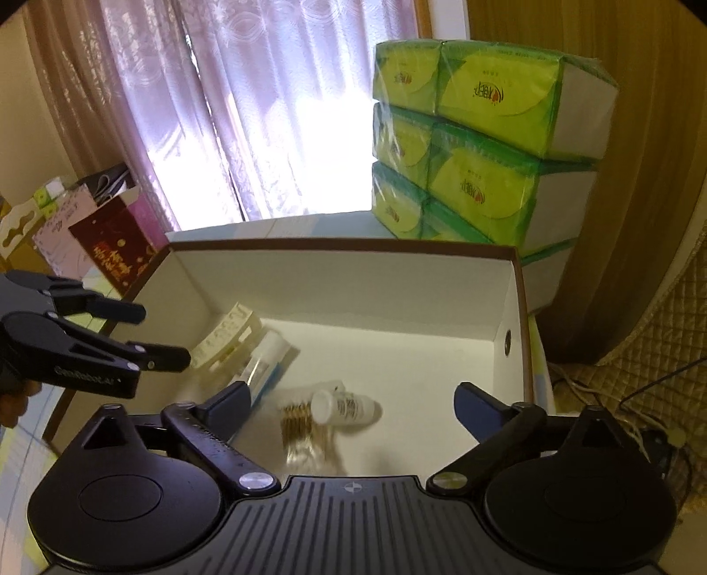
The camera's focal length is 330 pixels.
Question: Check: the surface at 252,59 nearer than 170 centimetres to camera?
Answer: Yes.

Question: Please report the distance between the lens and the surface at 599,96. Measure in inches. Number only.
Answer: 6.0

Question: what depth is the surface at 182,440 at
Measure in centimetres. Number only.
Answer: 6.8

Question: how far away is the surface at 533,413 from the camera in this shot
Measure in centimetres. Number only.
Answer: 8.0

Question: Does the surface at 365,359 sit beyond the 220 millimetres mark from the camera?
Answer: Yes.

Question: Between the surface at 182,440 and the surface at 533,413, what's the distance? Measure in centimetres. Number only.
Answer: 9.3

